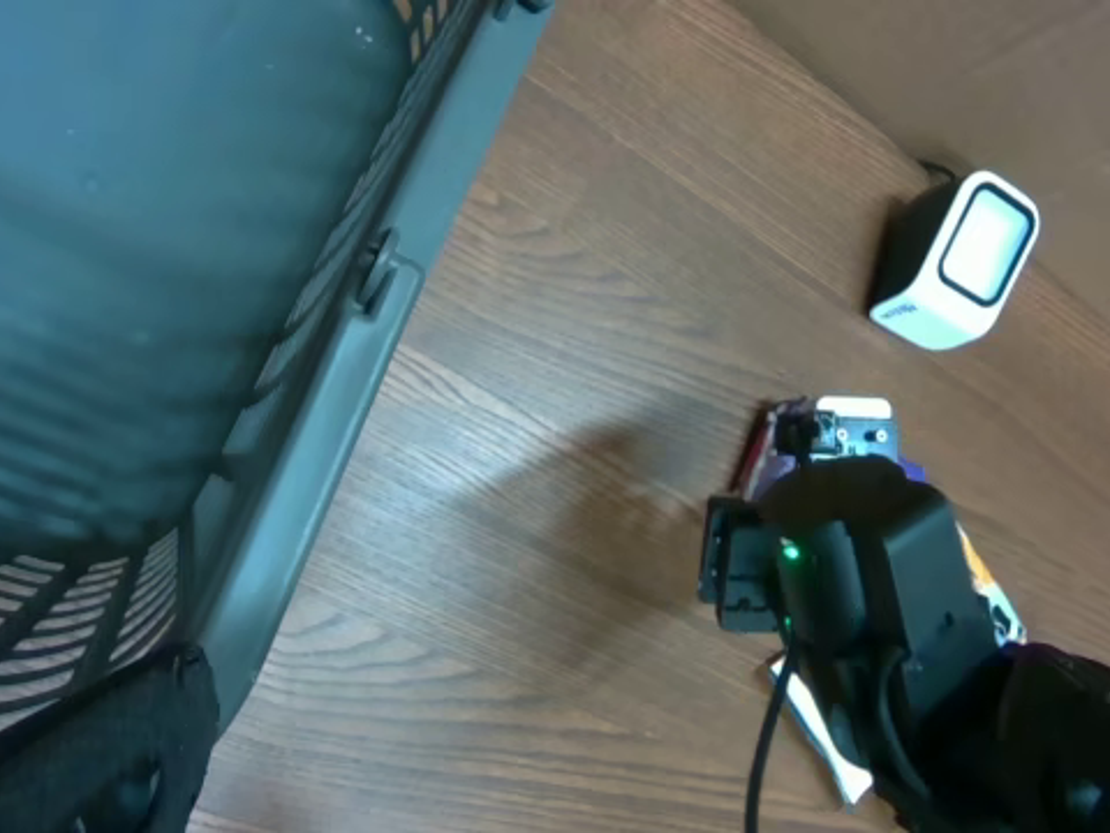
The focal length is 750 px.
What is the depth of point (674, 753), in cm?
52.6
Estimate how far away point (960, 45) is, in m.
0.552
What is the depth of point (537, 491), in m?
0.499
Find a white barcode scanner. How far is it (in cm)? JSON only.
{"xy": [965, 232], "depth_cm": 57.4}
